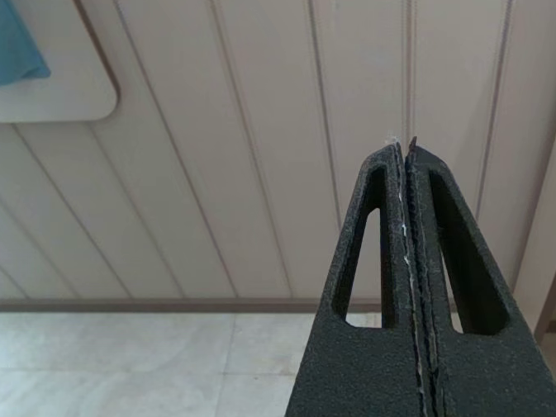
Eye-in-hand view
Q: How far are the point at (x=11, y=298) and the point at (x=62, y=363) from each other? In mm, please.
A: 178
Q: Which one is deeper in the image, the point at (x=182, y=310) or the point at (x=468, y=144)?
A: point at (x=182, y=310)
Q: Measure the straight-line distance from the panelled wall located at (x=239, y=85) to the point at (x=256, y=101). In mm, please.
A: 30
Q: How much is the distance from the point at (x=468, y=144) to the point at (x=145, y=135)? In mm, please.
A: 450
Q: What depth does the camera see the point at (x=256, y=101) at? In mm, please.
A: 707
